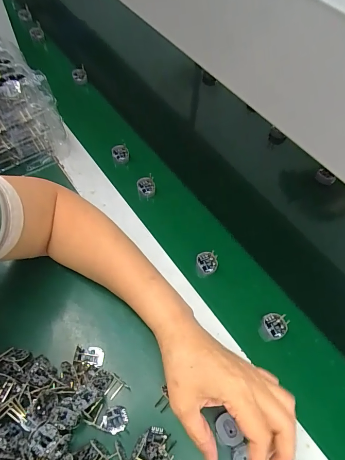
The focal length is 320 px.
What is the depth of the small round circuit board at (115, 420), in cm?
31.7
